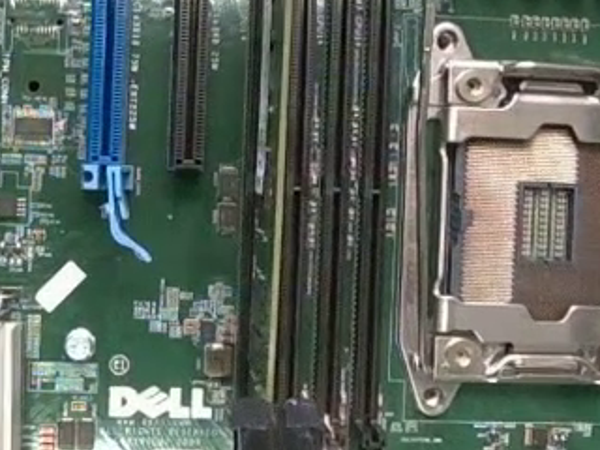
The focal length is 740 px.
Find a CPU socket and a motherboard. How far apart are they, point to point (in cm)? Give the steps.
CPU socket: at (540, 209), depth ≈ 19.5 cm
Motherboard: at (134, 81), depth ≈ 19.1 cm
Difference in the image plane ≈ 11.2 cm
Depth difference = 19.5 − 19.1 = 0.4 cm
Straight-line distance = √(difference in the image plane² + depth difference²) = √(11.2² + 0.4²) = 11.2 cm
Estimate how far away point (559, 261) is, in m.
0.20
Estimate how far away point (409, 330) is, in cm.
19.4
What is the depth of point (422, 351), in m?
0.19
